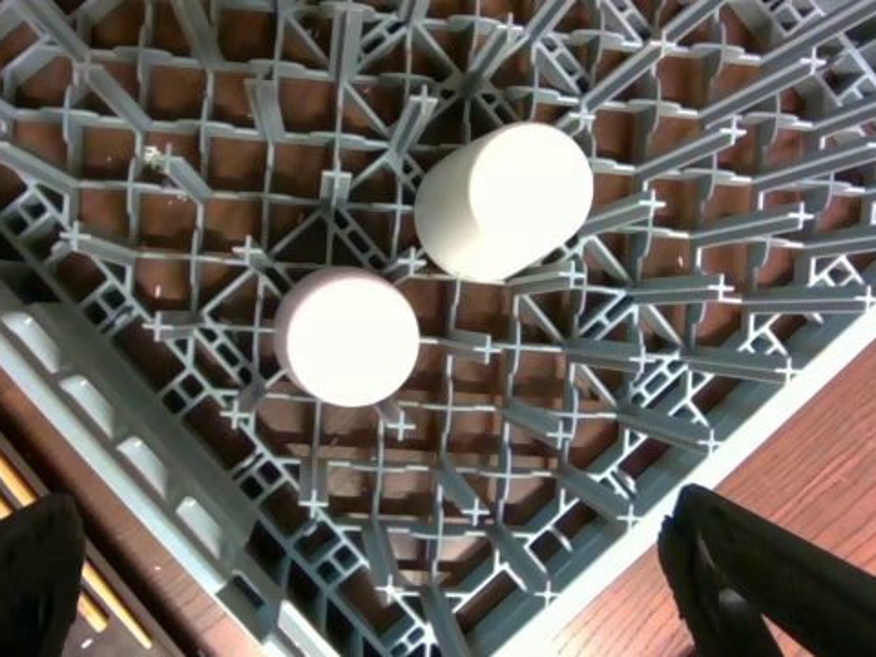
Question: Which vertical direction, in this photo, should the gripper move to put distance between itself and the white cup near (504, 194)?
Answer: down

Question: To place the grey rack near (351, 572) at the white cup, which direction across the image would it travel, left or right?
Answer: right

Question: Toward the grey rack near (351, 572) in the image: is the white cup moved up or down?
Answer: down

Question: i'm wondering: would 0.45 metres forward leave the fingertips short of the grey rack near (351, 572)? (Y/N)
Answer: N

